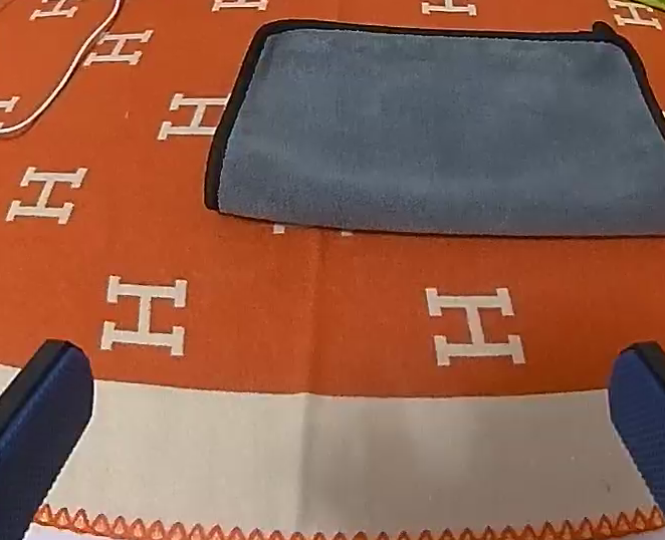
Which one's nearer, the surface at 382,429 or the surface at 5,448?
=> the surface at 5,448
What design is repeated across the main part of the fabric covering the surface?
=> It's covered in pale, blocky letter H shapes.
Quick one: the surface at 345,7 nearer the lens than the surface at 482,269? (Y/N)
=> N
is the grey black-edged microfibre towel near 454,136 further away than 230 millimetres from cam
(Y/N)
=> Y
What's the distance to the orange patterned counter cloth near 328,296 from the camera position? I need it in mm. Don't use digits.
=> three hundred twenty-eight millimetres
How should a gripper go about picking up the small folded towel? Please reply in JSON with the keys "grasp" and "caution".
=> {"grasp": "Pinch the towel's near edge or a corner and lift gently", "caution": "Avoid pinching the cloth underneath along with it"}
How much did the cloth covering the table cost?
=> I can't tell what it cost from a photo.
